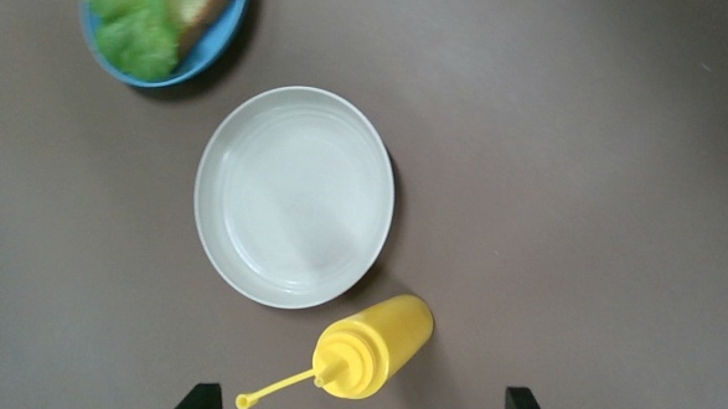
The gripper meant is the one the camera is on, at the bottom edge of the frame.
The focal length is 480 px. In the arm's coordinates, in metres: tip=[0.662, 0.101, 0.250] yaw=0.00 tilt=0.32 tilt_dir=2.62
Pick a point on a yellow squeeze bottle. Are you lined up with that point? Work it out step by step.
Yellow squeeze bottle: pixel (365, 347)
Spot straight below the gripper: (466, 303)
Gap right in the image ≈ -0.039 m
Gap up in the image ≈ -0.007 m
Image right, in the arm's axes = (cos(yaw), sin(yaw)) = (cos(0.00), sin(0.00)) = (1.000, 0.000)
Image up, in the arm's axes = (-sin(yaw), cos(yaw)) = (0.000, 1.000)
Move = gap right * image right + gap up * image up = -0.039 * (1.000, 0.000) + (-0.007) * (0.000, 1.000) = (-0.039, -0.007) m
Target = tip + move = (0.662, 0.101) + (-0.039, -0.007) = (0.623, 0.094) m
Distance to move = sqrt((-0.039)^2 + (-0.007)^2) = 0.040 m
Lined up (within 0.02 m)? 0.040 >= 0.02, so no
